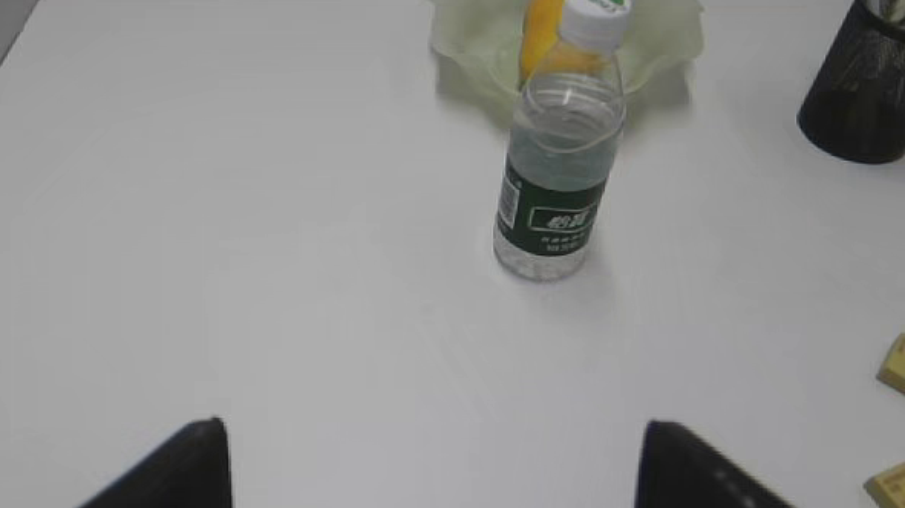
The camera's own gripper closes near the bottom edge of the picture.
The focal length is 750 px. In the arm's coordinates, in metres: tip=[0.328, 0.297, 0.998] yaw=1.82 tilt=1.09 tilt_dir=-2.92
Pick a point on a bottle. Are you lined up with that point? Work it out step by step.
Bottle: pixel (553, 147)
Where the gripper would land if lowered vertically: below the image
Error right in the image ≈ 0.073 m
Error up in the image ≈ 0.248 m
Image right, in the arm's axes = (cos(yaw), sin(yaw)) = (cos(1.82), sin(1.82)) = (-0.247, 0.969)
Image up, in the arm's axes = (-sin(yaw), cos(yaw)) = (-0.969, -0.247)
Move = error right × image right + error up × image up = 0.073 × (-0.247, 0.969) + 0.248 × (-0.969, -0.247) = (-0.258, 0.009) m
Target = tip + move = (0.328, 0.297) + (-0.258, 0.009) = (0.070, 0.306) m
Distance to move = √((-0.258)² + 0.009²) = 0.258 m
Lined up (within 0.02 m)? 0.258 ≥ 0.02, so no
